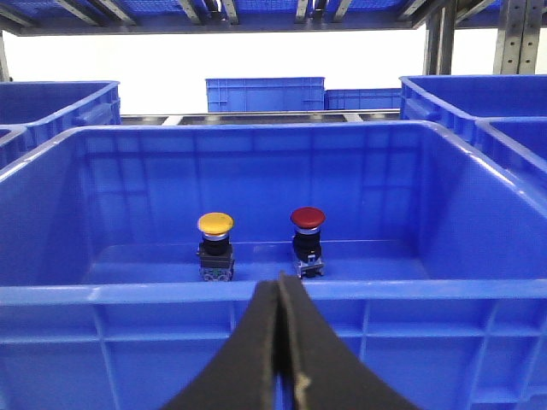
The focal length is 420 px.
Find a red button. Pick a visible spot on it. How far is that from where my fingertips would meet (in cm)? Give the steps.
Where the fingertips would meet: at (281, 310), depth ≈ 11.7 cm
Red button: at (308, 217), depth ≈ 46.6 cm
Forward = object depth - fingertip depth = 46.6 - 11.7 = 34.9 cm
Right of the fingertips ≈ 3.9 cm
Down from the fingertips ≈ -0.8 cm
Total distance = √(forward² + right² + down²) = √(34.9² + 3.9² + (-0.8)²) = 35.1 cm
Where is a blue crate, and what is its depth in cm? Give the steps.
Position in the image: (228, 94)
Opposite edges: (207, 95), (324, 93)
Span in the image = √((324 - 207)² + (95 - 93)²) = 117 px
Physical span ≈ 42.5 cm
Distance from the camera = focal length · physical span / span in the image = 420 · 42.5 / 117 = 152.6 cm
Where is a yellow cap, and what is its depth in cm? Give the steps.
Position in the image: (215, 222)
Opposite edges: (197, 223), (233, 223)
Span in the image = 233 - 197 = 36 px
Physical span ≈ 3.8 cm
Distance from the camera = focal length · physical span / span in the image = 420 · 3.8 / 36 = 44.3 cm
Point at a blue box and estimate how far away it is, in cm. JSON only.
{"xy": [432, 289], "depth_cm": 21.1}
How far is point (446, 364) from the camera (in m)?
0.235
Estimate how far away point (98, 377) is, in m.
0.235
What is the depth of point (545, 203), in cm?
29.2
